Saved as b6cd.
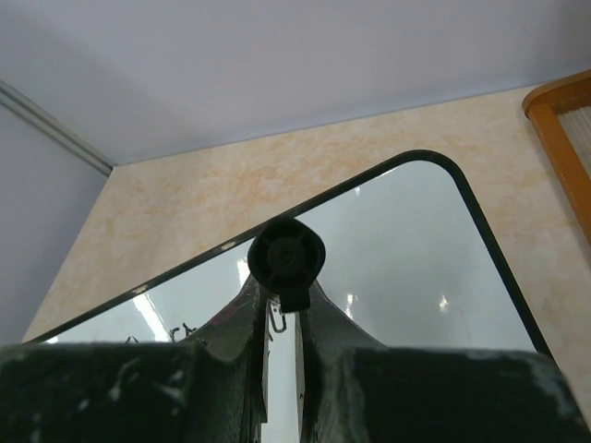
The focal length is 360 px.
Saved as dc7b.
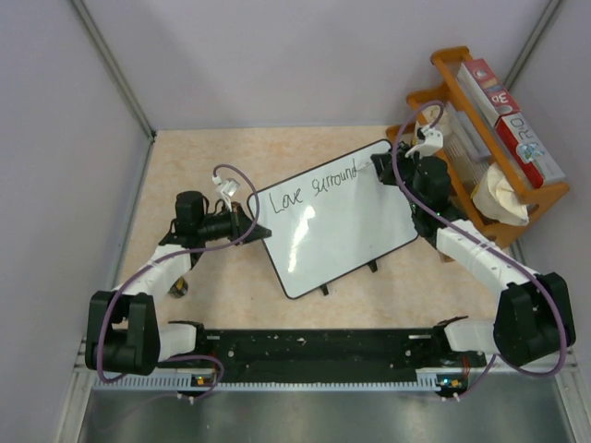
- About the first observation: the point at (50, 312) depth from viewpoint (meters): 0.662
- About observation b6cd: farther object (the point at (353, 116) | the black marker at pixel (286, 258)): point at (353, 116)
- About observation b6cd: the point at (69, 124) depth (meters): 0.754
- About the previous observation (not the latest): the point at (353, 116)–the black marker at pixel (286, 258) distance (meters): 0.507
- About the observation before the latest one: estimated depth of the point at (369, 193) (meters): 0.192
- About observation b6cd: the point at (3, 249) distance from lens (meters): 0.691
